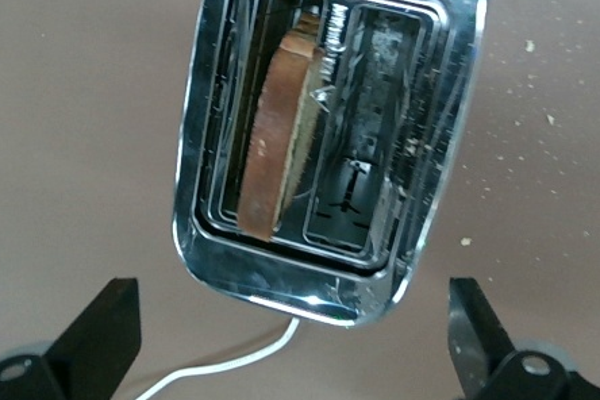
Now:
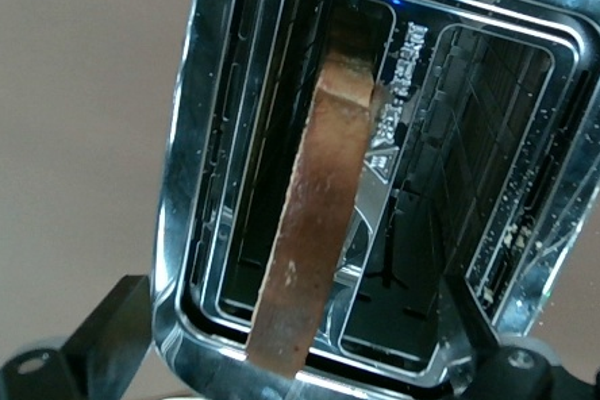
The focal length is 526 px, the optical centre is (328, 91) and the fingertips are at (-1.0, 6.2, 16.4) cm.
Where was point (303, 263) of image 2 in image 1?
[269, 141]
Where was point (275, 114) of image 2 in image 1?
[258, 80]
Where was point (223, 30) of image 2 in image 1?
[221, 15]
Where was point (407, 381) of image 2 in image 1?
[353, 262]
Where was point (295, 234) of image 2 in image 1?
[263, 123]
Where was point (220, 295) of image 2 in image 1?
[222, 206]
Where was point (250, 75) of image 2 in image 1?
[238, 45]
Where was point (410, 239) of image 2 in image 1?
[365, 189]
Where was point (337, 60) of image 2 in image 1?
[293, 34]
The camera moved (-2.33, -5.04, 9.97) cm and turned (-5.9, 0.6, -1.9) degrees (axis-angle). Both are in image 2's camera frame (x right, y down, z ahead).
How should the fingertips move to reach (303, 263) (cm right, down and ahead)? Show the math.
Match in image 1: (269, 141)
Lens distortion: small
Without the rotation = (269, 141) rotated by (5.9, -0.6, 1.9) degrees = (263, 85)
Shift in y = 85 - 263 = -178 px
Pixels from centre = 85 - 91 = -6 px
Depth = (focal length * move down - pixels from centre * move ahead) / shift = (526 * (-5.04) - (-6) * 9.97) / (-178) = (-2651.04 - (-59.82)) / (-178) = -2591.22 / (-178) = 14.6 cm
Right of the camera = (x - centre x) * depth / focal length = (303 - 328) * 14.6 / 526 = -0.7 cm
Down from the camera = (y - centre y) * depth / focal length = (263 - 91) * 14.6 / 526 = 4.8 cm
Offset = (right, down, depth) - fingertips = (-0.7, 4.8, 14.6) - (-1.0, 6.2, 16.4) = (0.3, -1.4, -1.8) cm
Would closing now pinch that exact spot? maybe
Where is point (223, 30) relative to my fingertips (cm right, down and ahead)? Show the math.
Match in image 1: (221, 15)
Lens distortion: small
Without the rotation = (221, 15) rotated by (5.9, -0.6, 1.9) degrees = (216, -45)
Shift in y = -45 - 30 = -75 px
Pixels from centre = -45 - 91 = -136 px
Depth = (focal length * move down - pixels from centre * move ahead) / shift = (526 * (-5.04) - (-136) * 9.97) / (-75) = (-2651.04 - (-1355.92)) / (-75) = -1295.12 / (-75) = 17.3 cm
Right of the camera = (x - centre x) * depth / focal length = (223 - 328) * 17.3 / 526 = -3.5 cm
Down from the camera = (y - centre y) * depth / focal length = (30 - 91) * 17.3 / 526 = -2.0 cm
Offset = (right, down, depth) - fingertips = (-3.5, -2.0, 17.3) - (-1.0, 6.2, 16.4) = (-2.5, -8.2, 0.9) cm
Would closing now pinch that exact spot? no
